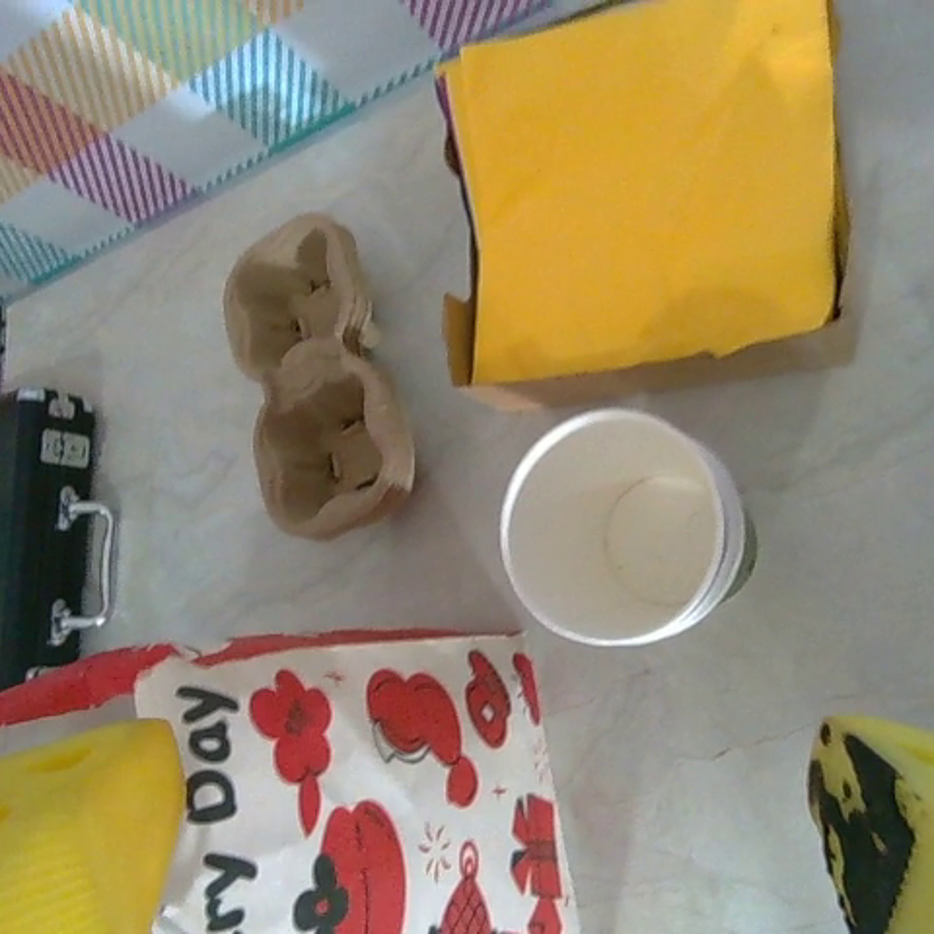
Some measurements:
Tell me whether the cardboard cup carrier has to head closer to the camera or farther from the camera to reach the bag at (374, 777).
Closer.

With the napkins at (646, 176) held still, would the gripper need to move right to line up with it?
Yes.

Horizontally in the image, is the cardboard cup carrier on the left or the right of the napkins at (646, 176)?
Left.

Which way across the photo must the bag at (374, 777) be dragged so that it reaches the takeout coffee cup? Answer right or left.
Right.

Looking at the picture, is the napkins at (646, 176) down or up from the cardboard cup carrier? Just say which.
Up.

With the cardboard cup carrier as the fixed target, is the takeout coffee cup moved down or up in the image?
Up.

The napkins at (646, 176) is the goal: which vertical direction on screen gets the bag at (374, 777) there?
Up.

